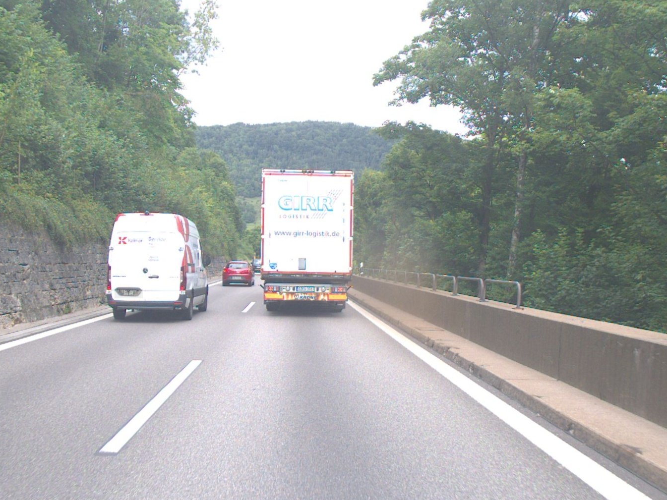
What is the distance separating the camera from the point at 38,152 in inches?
867

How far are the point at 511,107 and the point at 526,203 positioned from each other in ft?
12.2

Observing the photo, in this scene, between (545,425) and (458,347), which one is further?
(458,347)

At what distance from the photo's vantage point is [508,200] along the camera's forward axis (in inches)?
1599

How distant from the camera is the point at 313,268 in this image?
21.5m

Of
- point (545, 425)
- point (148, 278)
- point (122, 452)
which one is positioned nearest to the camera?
point (122, 452)

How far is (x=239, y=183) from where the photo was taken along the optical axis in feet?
70.3

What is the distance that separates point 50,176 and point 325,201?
789cm

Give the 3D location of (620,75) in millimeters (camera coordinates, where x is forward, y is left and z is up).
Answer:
(23573, -8313, 4837)

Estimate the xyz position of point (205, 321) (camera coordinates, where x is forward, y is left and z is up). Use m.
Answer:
(19.58, 3.16, -1.69)

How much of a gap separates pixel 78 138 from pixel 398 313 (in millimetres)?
11343

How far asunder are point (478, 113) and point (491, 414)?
3117 cm

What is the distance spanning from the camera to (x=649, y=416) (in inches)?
294

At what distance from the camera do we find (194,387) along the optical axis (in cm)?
946

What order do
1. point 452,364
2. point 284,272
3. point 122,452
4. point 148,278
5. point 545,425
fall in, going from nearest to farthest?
1. point 122,452
2. point 545,425
3. point 452,364
4. point 148,278
5. point 284,272

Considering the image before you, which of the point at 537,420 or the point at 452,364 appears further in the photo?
the point at 452,364

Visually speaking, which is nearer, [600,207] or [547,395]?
[547,395]

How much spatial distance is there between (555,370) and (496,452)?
395 centimetres

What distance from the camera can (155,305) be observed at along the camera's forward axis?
1828 cm

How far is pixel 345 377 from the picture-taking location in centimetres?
1051

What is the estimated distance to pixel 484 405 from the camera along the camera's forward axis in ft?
28.3

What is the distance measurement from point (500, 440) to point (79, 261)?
18.6m

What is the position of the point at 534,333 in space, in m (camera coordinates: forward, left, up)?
(11.07, -2.76, -1.09)
